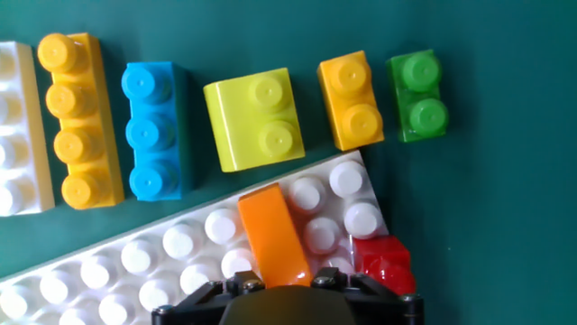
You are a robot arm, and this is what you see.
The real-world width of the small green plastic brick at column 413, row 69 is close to 3.1 centimeters.
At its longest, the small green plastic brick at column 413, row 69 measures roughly 6.0 centimeters.
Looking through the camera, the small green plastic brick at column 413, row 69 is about 28.3 centimeters away.
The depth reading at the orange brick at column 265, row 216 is 27.6 centimeters.
